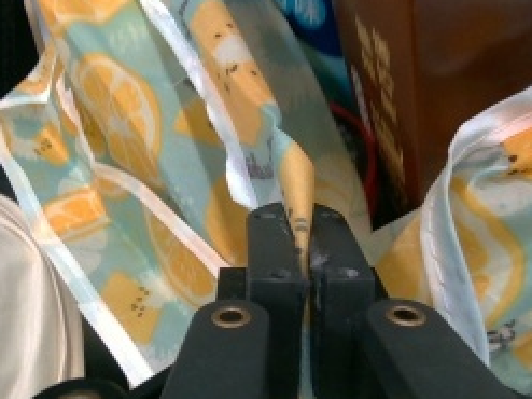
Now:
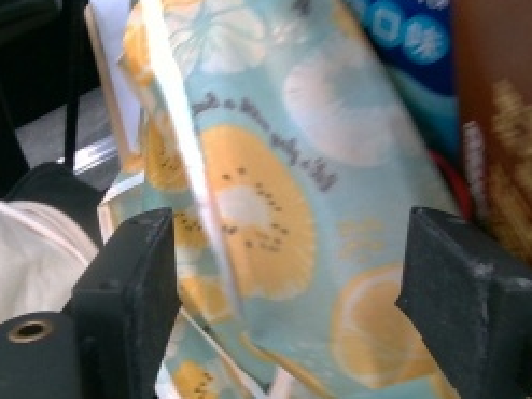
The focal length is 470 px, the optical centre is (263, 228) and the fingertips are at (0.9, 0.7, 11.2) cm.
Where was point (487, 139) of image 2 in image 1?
[362, 79]
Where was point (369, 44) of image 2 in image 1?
[283, 16]
